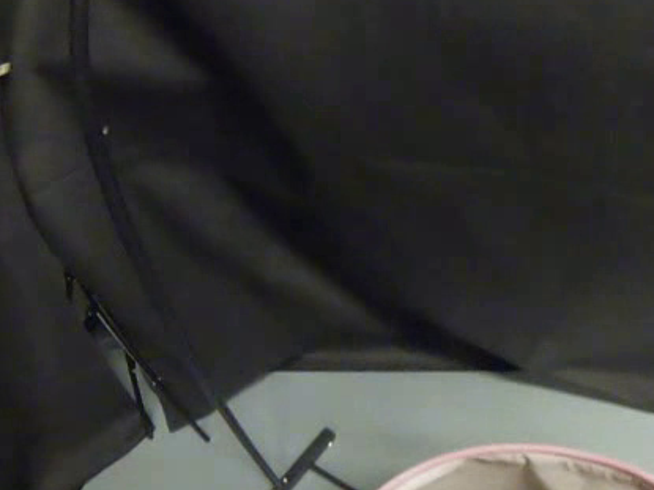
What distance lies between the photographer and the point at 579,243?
62.2 cm

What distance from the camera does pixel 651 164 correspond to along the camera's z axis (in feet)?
1.682

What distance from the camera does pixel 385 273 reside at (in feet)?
2.630

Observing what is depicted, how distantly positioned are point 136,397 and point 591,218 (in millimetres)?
1023

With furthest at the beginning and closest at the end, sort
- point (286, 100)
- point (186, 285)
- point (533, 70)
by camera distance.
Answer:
point (186, 285), point (286, 100), point (533, 70)

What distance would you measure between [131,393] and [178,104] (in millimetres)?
753

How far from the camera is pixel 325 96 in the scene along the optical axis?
64.5cm

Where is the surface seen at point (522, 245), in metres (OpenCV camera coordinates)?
(0.269, -0.005, 0.669)

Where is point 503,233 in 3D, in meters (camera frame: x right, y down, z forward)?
(0.241, -0.021, 0.674)

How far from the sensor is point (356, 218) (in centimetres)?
75.0

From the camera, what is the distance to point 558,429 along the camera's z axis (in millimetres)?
839

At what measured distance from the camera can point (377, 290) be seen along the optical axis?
833 millimetres

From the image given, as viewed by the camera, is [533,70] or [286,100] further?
[286,100]

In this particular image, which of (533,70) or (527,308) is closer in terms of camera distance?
(533,70)

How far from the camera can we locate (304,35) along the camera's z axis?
598 millimetres

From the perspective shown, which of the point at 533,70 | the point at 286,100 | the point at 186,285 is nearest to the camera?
the point at 533,70

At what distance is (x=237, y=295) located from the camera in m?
0.882

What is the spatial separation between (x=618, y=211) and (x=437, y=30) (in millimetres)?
348

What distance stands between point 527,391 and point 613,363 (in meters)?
0.280

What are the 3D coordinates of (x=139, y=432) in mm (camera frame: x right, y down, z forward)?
(-475, 432, 1066)

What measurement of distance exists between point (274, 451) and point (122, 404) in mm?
407

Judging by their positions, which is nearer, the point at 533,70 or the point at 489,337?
the point at 533,70

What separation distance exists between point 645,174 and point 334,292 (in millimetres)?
535
